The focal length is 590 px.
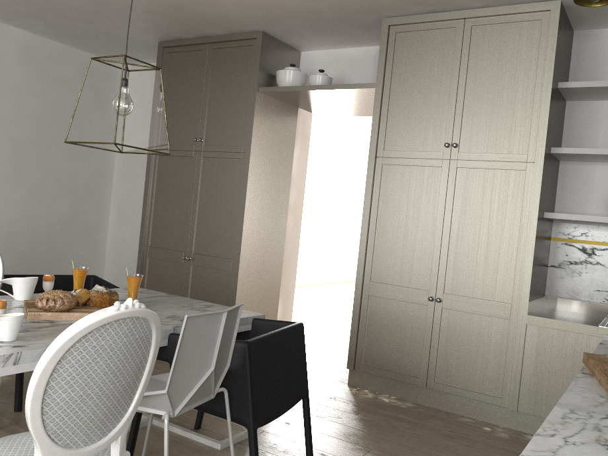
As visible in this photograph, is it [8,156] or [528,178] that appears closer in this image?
[528,178]

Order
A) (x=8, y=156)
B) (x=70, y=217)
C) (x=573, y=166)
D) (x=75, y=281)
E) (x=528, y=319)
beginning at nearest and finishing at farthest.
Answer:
(x=75, y=281) → (x=528, y=319) → (x=573, y=166) → (x=8, y=156) → (x=70, y=217)

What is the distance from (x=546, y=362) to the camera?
10.5 ft

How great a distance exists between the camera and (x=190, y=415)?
2973 mm

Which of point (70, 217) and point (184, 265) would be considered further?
point (70, 217)

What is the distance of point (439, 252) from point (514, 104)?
95 cm

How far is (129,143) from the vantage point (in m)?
2.63

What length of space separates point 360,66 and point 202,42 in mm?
1243

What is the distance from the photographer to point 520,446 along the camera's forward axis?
3050 mm

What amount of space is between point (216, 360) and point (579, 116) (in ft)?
9.41

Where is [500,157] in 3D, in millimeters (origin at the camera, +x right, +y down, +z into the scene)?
(1117, -401, 3378)

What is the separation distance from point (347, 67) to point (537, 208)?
6.31 feet

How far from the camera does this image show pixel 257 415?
2144 mm

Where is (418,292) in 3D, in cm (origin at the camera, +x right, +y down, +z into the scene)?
(70, 39, 360)

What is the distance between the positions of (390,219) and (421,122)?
63 cm

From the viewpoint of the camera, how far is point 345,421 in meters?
3.14

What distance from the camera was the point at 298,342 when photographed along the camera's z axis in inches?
101

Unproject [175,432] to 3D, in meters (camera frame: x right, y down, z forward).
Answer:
(-0.60, 0.95, 2.73)

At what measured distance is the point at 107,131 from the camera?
18.6 feet

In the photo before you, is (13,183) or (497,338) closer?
(497,338)

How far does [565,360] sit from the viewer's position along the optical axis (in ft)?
10.4

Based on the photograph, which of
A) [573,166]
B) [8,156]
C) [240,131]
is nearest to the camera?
[573,166]

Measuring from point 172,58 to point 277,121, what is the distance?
1.05 metres
